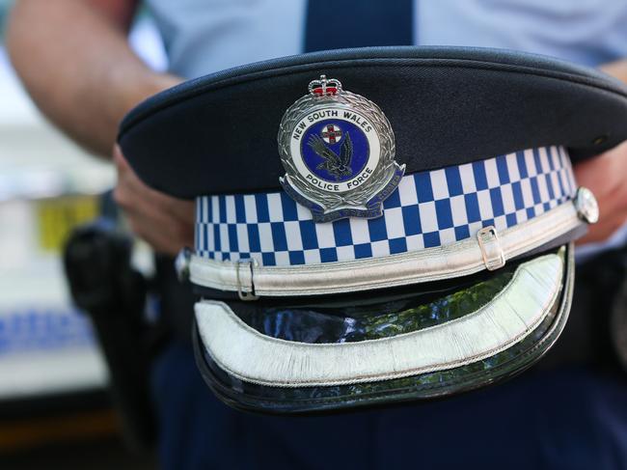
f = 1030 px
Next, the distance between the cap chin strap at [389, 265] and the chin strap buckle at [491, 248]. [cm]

I'd say 4.8 centimeters.

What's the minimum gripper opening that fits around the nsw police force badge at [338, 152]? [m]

0.054 meters or so.

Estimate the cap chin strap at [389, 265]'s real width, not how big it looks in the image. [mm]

Roughly 13 millimeters.

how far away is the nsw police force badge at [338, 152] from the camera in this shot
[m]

It's 0.457 meters away.

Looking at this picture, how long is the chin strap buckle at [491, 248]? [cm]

That's around 2.0 centimeters.

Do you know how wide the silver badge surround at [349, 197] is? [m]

Roughly 0.055 meters.

